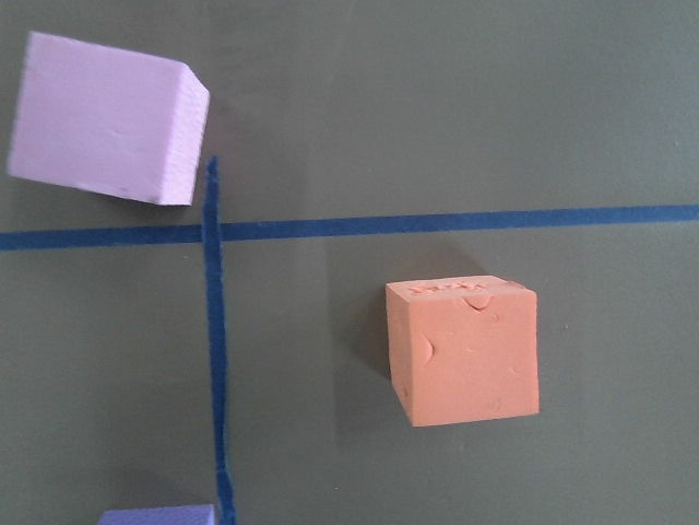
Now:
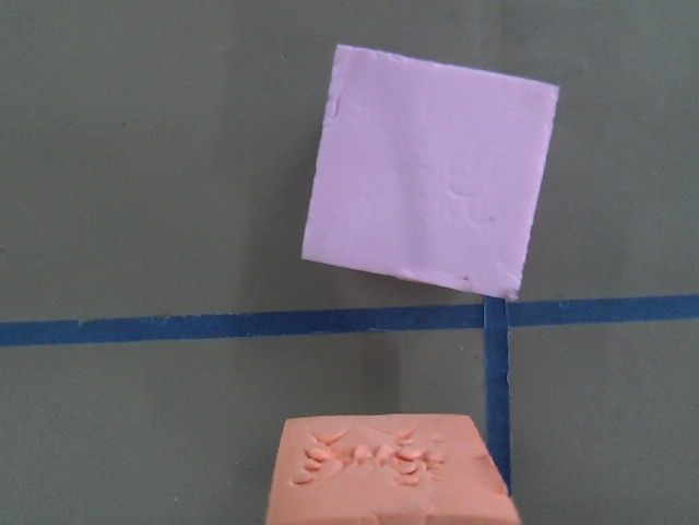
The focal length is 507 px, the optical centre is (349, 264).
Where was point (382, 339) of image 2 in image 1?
[124, 251]
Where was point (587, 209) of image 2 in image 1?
[275, 153]
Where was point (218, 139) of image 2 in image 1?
out of view
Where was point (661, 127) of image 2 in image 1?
[327, 92]
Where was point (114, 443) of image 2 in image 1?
out of view
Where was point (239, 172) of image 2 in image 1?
out of view
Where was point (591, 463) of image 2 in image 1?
[288, 343]
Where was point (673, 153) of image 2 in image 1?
[337, 112]
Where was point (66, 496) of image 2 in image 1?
out of view
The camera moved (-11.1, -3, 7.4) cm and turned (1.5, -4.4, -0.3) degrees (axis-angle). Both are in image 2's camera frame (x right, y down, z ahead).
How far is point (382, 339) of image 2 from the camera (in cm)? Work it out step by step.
In image 1: (124, 251)
Lens distortion: small
Without the rotation = (124, 251) rotated by (-1.5, 4.4, 0.3) degrees = (169, 263)
Shift in x = 169 - 382 = -213 px
Pixels from centre = 169 - 349 = -180 px
Depth = (focal length × move right - pixels from centre × move ahead) / shift = (507 × (-11.1) - (-180) × 7.4) / (-213) = (-5627.7 - (-1332)) / (-213) = -4295.7 / (-213) = 20.2 cm
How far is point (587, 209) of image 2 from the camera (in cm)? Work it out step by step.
In image 1: (275, 153)
Lens distortion: small
Without the rotation = (275, 153) rotated by (-1.5, 4.4, 0.3) degrees = (315, 167)
Shift in x = 315 - 587 = -272 px
Pixels from centre = 315 - 349 = -34 px
Depth = (focal length × move right - pixels from centre × move ahead) / shift = (507 × (-11.1) - (-34) × 7.4) / (-272) = (-5627.7 - (-251.6)) / (-272) = -5376.1 / (-272) = 19.8 cm
